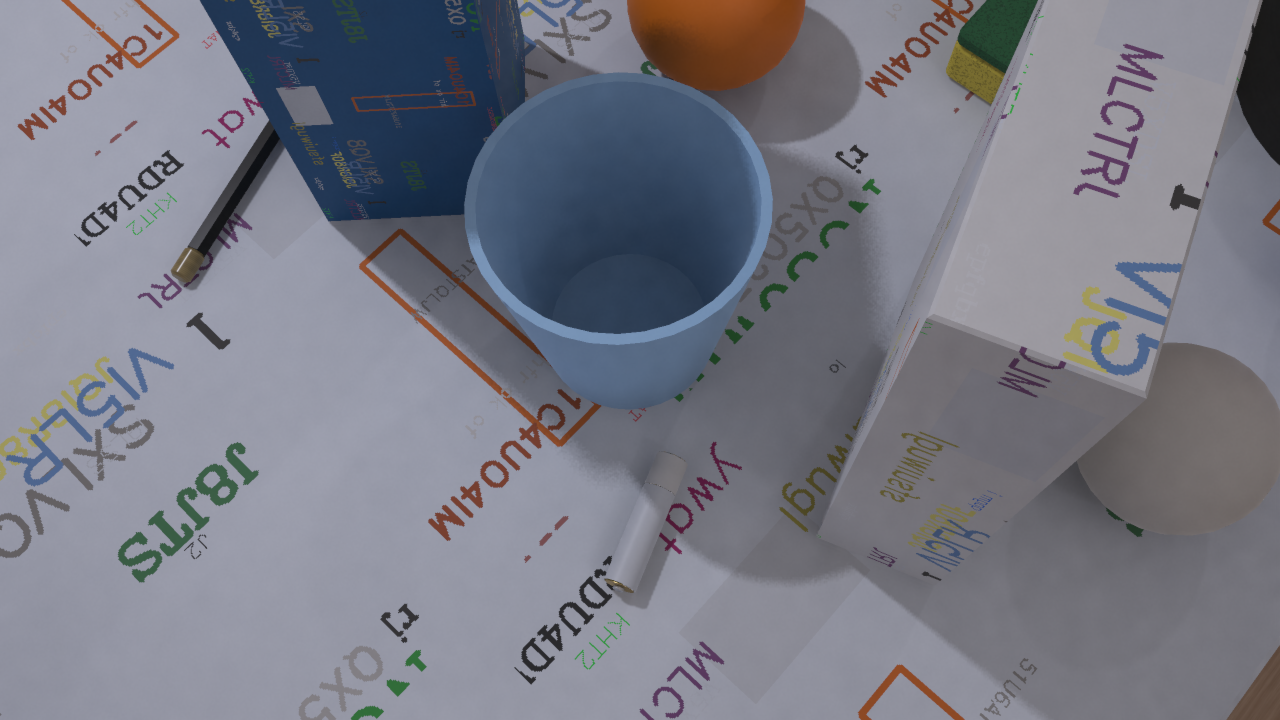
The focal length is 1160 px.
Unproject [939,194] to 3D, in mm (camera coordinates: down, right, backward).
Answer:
(-58, 105, -406)

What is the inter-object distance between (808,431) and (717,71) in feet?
0.411

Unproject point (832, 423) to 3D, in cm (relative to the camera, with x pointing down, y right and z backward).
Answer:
(2.1, 6.3, -37.7)

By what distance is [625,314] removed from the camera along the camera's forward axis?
389mm

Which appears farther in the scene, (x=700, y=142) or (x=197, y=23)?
(x=197, y=23)

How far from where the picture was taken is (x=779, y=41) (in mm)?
391

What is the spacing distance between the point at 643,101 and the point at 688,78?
0.243 ft

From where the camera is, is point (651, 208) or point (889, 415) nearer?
point (889, 415)

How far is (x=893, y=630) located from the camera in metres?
0.352

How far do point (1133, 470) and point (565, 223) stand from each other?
0.604ft

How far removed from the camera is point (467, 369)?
15.24 inches

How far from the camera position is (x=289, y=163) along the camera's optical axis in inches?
16.47

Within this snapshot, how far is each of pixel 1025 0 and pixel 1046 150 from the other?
218mm

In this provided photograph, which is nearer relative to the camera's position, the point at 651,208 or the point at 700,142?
the point at 700,142

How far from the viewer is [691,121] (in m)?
0.330

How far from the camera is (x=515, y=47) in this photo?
40.0 cm

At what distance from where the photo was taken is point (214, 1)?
0.298 metres

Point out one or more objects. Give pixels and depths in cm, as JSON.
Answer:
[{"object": "cup", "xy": [620, 230], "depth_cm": 38.5}, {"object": "battery", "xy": [646, 522], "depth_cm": 35.6}]
